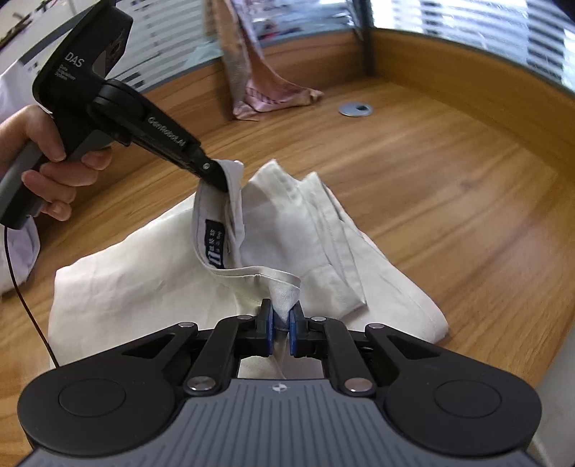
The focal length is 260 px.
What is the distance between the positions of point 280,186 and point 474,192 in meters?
0.213

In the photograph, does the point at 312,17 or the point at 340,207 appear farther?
the point at 312,17

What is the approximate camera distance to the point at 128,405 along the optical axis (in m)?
0.042

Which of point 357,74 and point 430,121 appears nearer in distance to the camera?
point 430,121

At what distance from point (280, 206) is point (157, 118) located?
0.475 feet

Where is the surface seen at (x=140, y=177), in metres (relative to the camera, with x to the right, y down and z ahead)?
(-0.238, -0.110, 0.413)

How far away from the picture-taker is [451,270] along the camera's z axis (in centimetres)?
18.8

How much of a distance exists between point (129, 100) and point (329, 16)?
524 millimetres

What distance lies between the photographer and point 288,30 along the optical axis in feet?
1.352

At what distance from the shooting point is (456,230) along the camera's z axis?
21.2 cm

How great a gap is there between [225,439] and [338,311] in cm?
14.8

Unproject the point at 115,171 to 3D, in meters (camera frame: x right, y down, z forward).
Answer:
(-0.307, -0.132, 0.429)

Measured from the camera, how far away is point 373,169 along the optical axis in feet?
0.959

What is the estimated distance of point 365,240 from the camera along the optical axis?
0.213m

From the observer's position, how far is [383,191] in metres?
0.265

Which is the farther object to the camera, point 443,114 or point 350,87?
point 350,87

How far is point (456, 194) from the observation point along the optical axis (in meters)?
0.239
